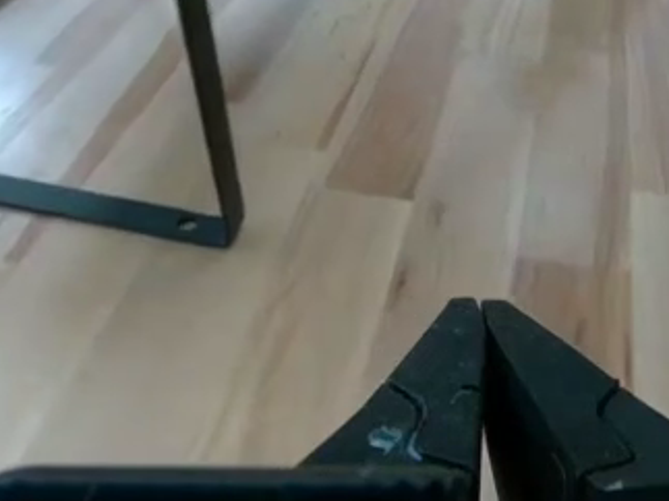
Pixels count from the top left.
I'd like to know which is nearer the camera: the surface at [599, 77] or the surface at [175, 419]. the surface at [175, 419]
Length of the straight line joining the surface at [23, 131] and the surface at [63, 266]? 8.9 centimeters
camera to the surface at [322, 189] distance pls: 28.3 centimeters
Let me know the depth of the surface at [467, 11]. 37.7 centimeters
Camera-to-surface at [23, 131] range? 31.6 centimeters
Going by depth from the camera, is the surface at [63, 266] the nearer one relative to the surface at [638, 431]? no
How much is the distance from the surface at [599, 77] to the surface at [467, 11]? 9.0 centimeters
